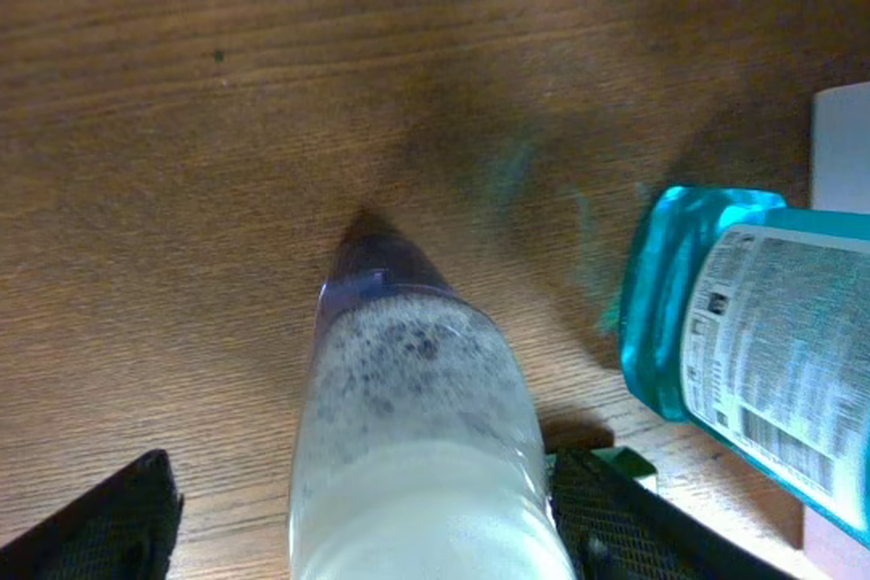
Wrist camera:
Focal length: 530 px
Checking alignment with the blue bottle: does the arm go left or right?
Right

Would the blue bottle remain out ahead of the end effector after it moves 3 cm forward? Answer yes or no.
Yes

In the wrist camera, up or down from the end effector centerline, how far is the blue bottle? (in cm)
Up 1.2 cm

